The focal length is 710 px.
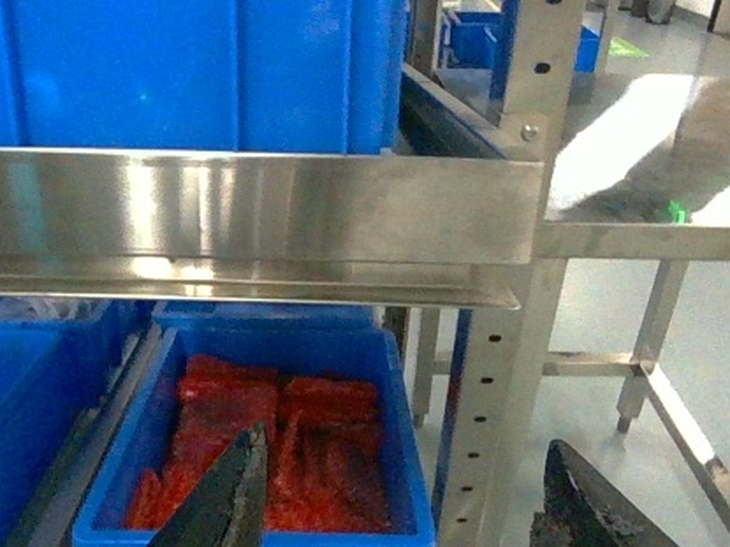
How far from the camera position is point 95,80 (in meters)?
0.41

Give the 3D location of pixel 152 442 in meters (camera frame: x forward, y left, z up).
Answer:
(0.881, 0.272, -0.217)

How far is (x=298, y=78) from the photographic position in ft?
1.36

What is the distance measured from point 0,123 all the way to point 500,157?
310 mm

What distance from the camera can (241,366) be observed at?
1.07 metres

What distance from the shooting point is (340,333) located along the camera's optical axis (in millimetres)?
1090

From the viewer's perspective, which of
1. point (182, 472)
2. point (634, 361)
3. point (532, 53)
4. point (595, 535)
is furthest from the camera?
point (634, 361)

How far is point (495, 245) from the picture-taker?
448mm

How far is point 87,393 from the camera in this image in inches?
44.30

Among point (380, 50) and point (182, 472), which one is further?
point (182, 472)

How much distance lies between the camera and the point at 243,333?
1078mm

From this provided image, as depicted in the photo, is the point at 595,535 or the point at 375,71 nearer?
the point at 595,535

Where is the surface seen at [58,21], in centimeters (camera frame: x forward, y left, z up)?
(39.5, 17.5, 14.4)

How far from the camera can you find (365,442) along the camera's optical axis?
3.303ft

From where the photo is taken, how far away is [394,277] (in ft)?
1.49

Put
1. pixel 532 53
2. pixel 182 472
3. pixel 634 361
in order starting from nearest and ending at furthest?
pixel 532 53 < pixel 182 472 < pixel 634 361

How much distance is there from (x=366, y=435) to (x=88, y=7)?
29.34 inches

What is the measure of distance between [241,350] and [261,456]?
100.9 cm

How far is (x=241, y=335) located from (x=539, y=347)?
1.612 feet

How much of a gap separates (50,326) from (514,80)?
81.5cm

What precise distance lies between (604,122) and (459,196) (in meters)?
0.63

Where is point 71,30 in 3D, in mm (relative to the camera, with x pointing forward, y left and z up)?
(397, 169, 140)

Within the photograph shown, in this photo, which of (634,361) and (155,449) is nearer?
(155,449)
